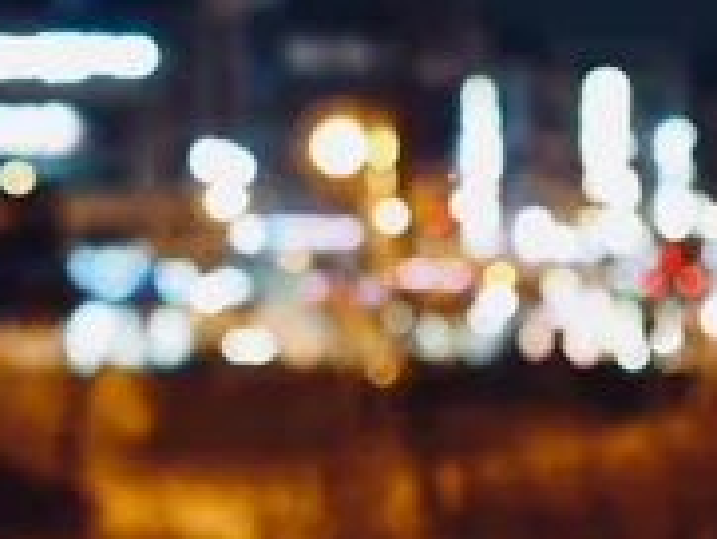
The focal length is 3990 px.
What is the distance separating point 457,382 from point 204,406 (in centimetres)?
376

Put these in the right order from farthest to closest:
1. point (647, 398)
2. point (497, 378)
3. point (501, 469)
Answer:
point (497, 378), point (647, 398), point (501, 469)

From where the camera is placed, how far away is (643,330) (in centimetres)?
6556

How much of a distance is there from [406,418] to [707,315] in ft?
73.7

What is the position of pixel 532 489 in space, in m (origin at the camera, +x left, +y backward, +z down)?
(-1.26, -28.82, 1.59)

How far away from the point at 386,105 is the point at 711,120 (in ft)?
31.0

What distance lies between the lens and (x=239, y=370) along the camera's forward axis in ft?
211

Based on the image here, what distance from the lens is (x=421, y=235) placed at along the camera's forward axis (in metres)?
68.1

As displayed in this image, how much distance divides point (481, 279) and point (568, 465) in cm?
4803

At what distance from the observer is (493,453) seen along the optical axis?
34.5 metres

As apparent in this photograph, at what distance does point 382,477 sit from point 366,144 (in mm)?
21324

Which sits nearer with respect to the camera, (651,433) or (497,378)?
(651,433)

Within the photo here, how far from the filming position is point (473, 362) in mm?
63010

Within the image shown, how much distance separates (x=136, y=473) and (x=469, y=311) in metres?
28.9

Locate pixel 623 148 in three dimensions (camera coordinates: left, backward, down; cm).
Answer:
(-519, -7804, -236)

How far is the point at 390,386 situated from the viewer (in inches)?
2049

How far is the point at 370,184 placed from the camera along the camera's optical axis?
180ft

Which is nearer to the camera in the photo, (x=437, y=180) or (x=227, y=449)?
(x=227, y=449)

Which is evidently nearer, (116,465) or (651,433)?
(651,433)

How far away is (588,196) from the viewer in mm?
77922

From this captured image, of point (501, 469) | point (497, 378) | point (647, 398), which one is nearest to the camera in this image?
point (501, 469)

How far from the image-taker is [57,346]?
217 ft

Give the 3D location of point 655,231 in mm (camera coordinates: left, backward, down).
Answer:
(-5079, -68240, -643)
